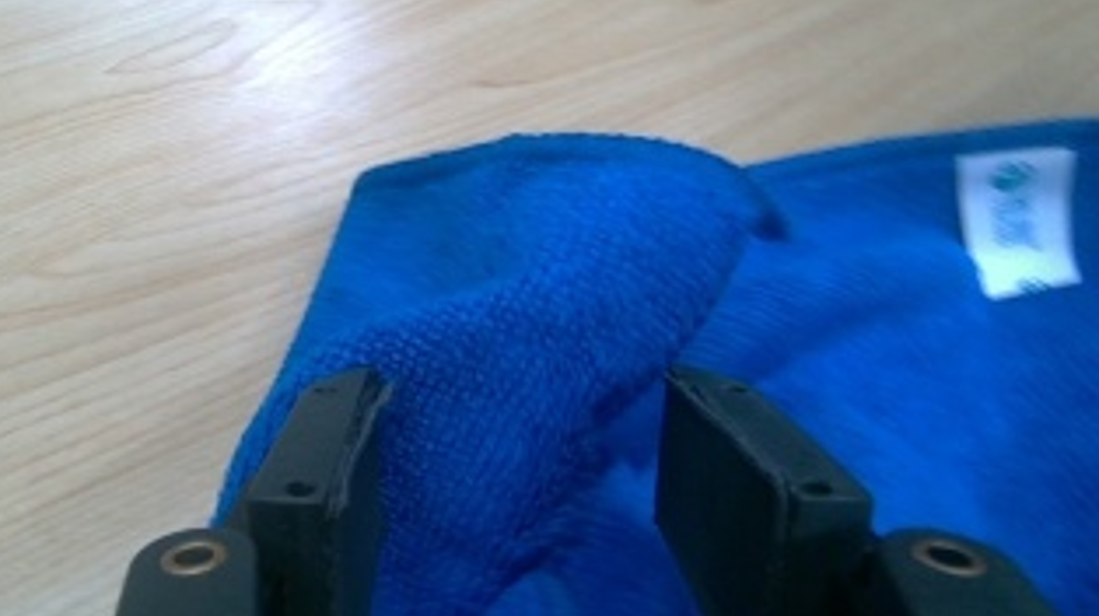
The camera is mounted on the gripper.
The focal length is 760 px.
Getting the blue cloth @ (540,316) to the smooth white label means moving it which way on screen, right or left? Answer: Right
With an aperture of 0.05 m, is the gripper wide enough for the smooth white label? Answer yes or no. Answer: Yes
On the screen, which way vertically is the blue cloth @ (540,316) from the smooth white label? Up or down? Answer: Down
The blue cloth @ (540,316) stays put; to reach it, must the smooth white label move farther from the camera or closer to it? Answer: Closer
